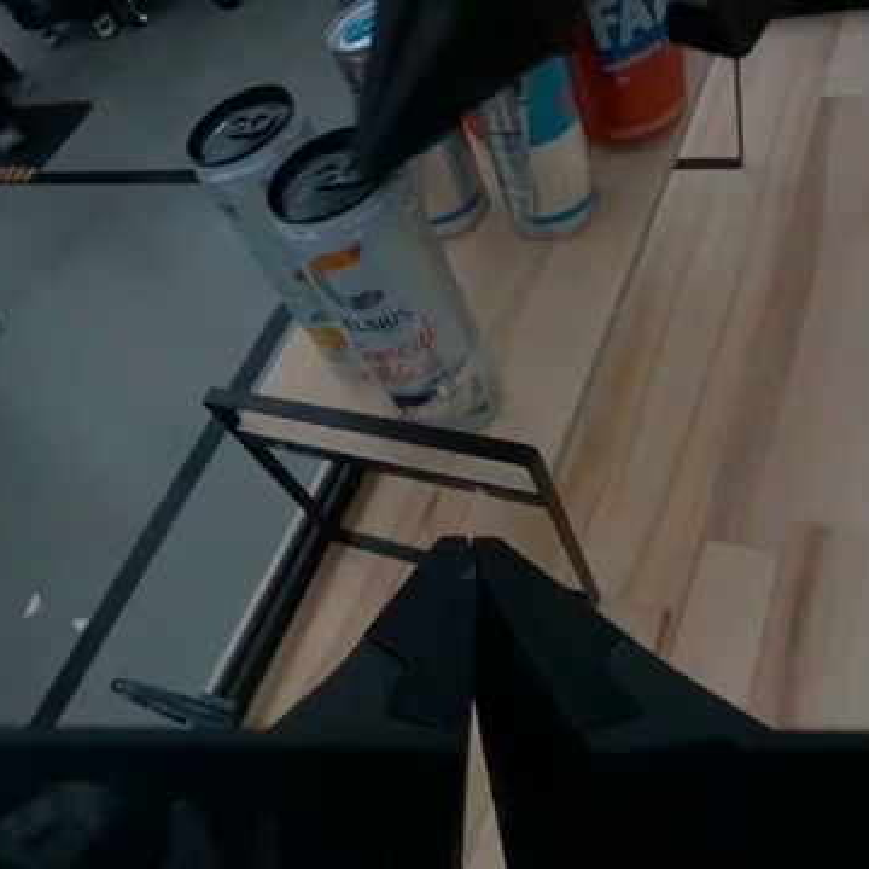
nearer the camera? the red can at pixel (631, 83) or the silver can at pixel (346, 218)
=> silver can
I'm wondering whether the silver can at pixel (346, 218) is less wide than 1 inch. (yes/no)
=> no
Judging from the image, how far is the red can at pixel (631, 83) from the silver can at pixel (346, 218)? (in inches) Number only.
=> 9.3
